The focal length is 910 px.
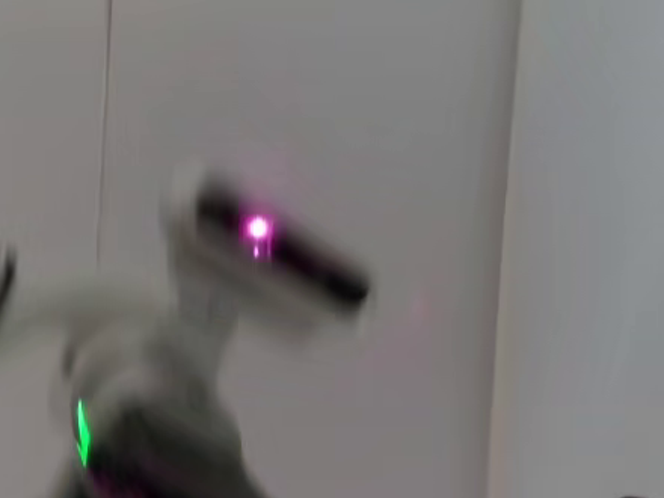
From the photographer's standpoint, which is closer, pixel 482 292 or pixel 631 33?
pixel 631 33

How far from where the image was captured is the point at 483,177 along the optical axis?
2.828 ft

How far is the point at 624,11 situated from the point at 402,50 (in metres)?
0.20

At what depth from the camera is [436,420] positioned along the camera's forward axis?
0.85 metres

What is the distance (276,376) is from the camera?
0.80 metres

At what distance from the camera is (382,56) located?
2.701 ft

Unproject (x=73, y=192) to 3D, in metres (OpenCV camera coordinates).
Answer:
(-0.208, -0.045, 0.743)

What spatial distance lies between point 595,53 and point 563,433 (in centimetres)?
31.6

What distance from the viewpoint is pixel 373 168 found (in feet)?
2.71

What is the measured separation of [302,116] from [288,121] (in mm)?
13

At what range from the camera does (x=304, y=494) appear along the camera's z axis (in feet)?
2.66

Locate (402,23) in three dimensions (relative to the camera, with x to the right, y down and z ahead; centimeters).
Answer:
(6.3, -20.1, 82.7)

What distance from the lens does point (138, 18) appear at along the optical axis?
75.3 cm

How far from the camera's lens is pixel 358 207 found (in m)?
0.82

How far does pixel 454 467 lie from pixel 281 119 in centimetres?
36.3

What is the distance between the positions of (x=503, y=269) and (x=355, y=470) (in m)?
0.24

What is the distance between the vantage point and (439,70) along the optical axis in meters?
0.84

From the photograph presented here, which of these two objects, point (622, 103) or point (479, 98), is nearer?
point (622, 103)

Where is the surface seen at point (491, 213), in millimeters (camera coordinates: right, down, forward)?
(151, -34, 866)

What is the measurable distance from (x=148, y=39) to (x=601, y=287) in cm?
41.6
